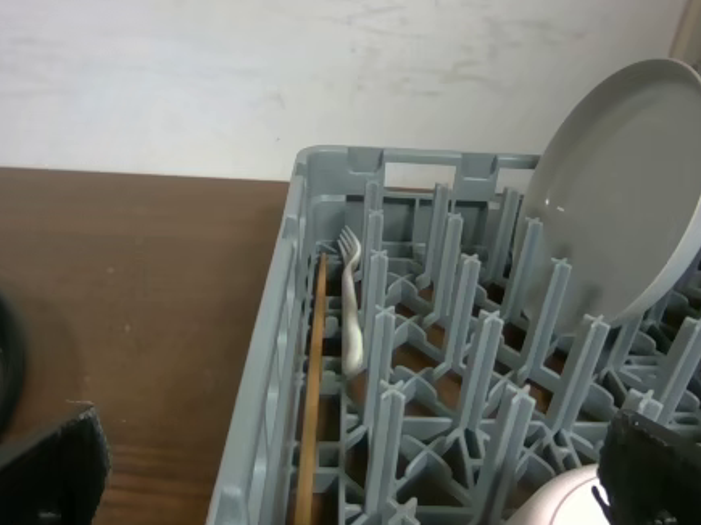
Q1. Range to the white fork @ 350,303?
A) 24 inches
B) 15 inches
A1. B)

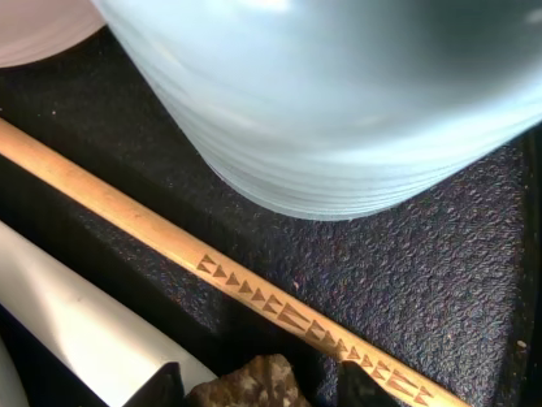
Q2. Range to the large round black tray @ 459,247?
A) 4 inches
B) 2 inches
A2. A)

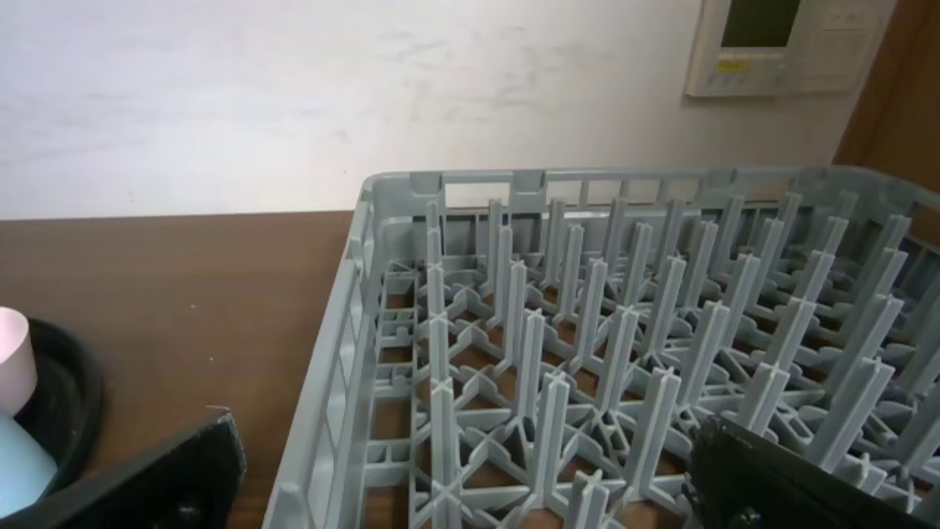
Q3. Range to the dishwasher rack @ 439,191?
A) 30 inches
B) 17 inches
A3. B)

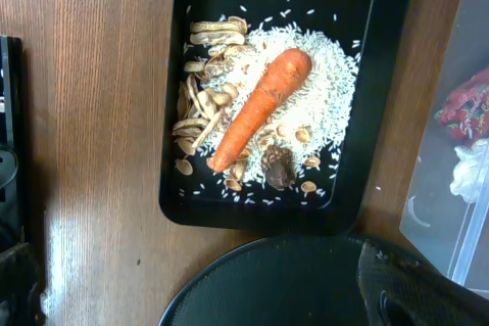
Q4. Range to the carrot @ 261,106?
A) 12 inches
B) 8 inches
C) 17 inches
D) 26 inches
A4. A)

